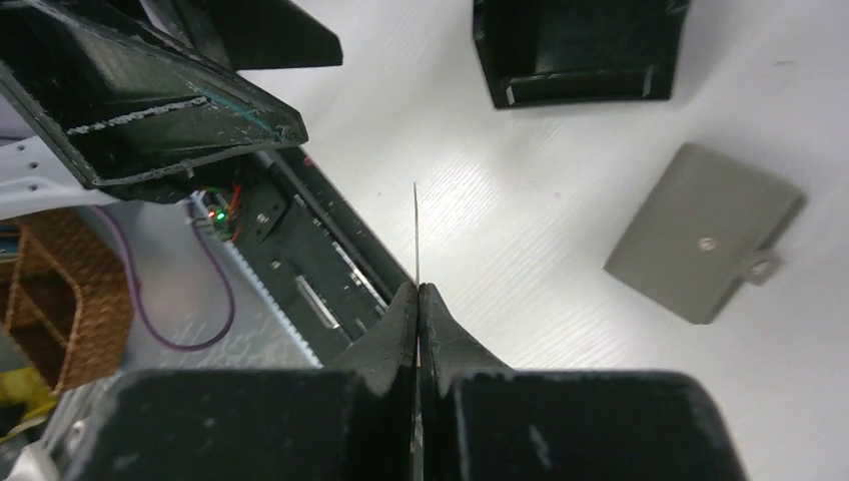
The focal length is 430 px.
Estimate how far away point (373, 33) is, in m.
0.40
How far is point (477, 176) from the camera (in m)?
0.37
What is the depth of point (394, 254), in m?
0.42
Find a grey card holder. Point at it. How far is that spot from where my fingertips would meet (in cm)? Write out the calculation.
Where the fingertips would meet: at (417, 291), depth ≈ 15.0 cm
Grey card holder: at (717, 210), depth ≈ 28.0 cm
Forward = object depth - fingertip depth = 28.0 - 15.0 = 13.0 cm
Right of the fingertips ≈ 19.4 cm
Down from the fingertips ≈ -3.7 cm
Total distance = sqrt(forward^2 + right^2 + down^2) = sqrt(13.0^2 + 19.4^2 + (-3.7)^2) = 23.6 cm
